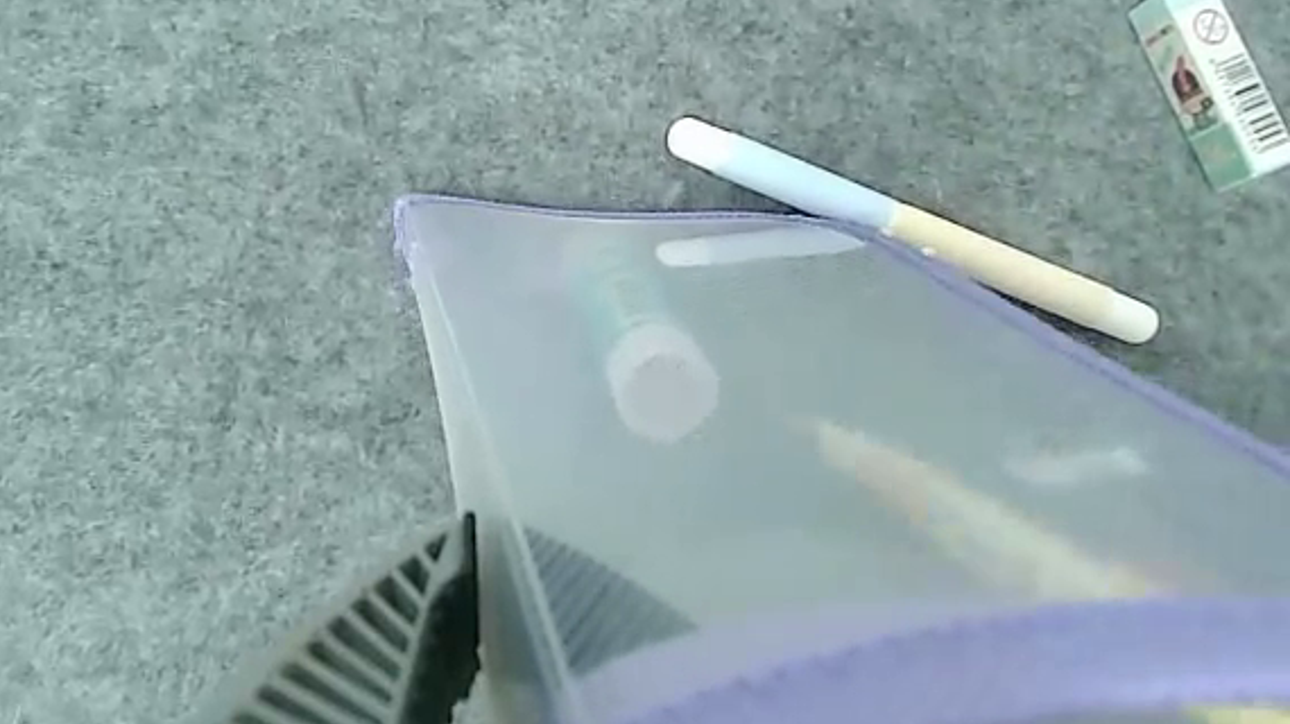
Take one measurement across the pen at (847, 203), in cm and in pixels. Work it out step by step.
Physical size ~ 14.2 cm
Edge pixels: (668, 130), (1156, 330)
Size in the image = sqrt((1156 - 668)**2 + (330 - 130)**2) = 527 px
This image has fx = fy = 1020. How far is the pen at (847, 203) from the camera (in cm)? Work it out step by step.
Distance from the camera = focal length * physical size / size in the image = 1020 * 14.2 / 527 = 27.5 cm
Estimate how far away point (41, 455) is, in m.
0.256
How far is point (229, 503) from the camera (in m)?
0.258
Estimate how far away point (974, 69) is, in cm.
29.2
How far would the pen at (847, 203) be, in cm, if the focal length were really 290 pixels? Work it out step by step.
Distance from the camera = focal length * physical size / size in the image = 290 * 14.2 / 527 = 7.8 cm
